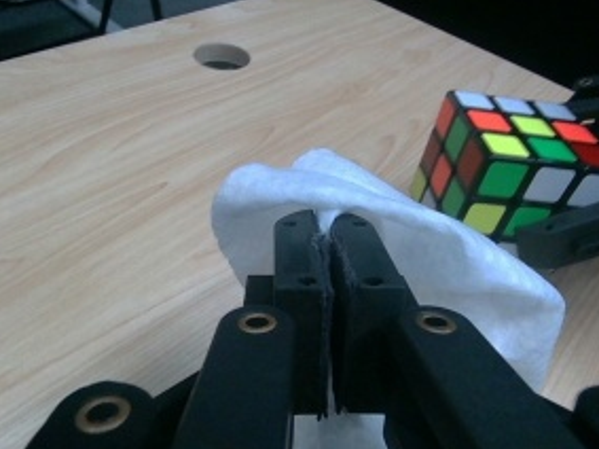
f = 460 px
Q: How far back from the lens is the white tissue at (454, 261)?
A: 11.0 centimeters.
Q: Guess how far the cube at (513, 162) is from the lens.
A: 17.4 centimeters.
Q: Please tell me the depth of point (447, 274) as seen from the camera.
A: 11.2 centimeters.
